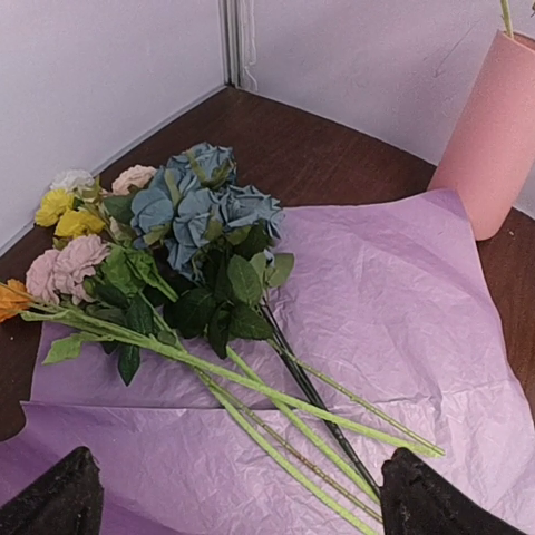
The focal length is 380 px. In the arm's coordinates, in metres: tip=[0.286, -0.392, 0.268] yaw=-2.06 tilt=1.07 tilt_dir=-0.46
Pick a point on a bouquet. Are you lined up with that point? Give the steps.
Bouquet: at (164, 279)
Going straight down, the gripper lands at: (253, 506)
Error right in the picture ~ -0.094 m
Error up in the picture ~ 0.231 m
Picture right, in the arm's axes = (cos(yaw), sin(yaw)) = (cos(-2.06), sin(-2.06)) = (-0.470, -0.883)
Picture up, in the arm's axes = (-sin(yaw), cos(yaw)) = (0.883, -0.470)
Move = error right * picture right + error up * picture up = -0.094 * (-0.470, -0.883) + 0.231 * (0.883, -0.470) = (0.248, -0.026) m
New position = tip + move = (0.286, -0.392) + (0.248, -0.026) = (0.534, -0.418) m
Distance to move = sqrt(0.248**2 + (-0.026)**2) = 0.249 m
Lined up (within 0.02 m)? 0.249 >= 0.02, so no
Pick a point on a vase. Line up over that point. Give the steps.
Vase: at (501, 127)
Going straight down, the gripper lands at: (253, 506)
Error right in the picture ~ 0.284 m
Error up in the picture ~ 0.314 m
Picture right, in the arm's axes = (cos(yaw), sin(yaw)) = (cos(-2.06), sin(-2.06)) = (-0.470, -0.883)
Picture up, in the arm's axes = (-sin(yaw), cos(yaw)) = (0.883, -0.470)
Move = error right * picture right + error up * picture up = 0.284 * (-0.470, -0.883) + 0.314 * (0.883, -0.470) = (0.144, -0.398) m
New position = tip + move = (0.286, -0.392) + (0.144, -0.398) = (0.430, -0.790) m
Distance to move = sqrt(0.144**2 + (-0.398)**2) = 0.423 m
Lined up to begin with (within 0.02 m)? 0.423 >= 0.02, so no
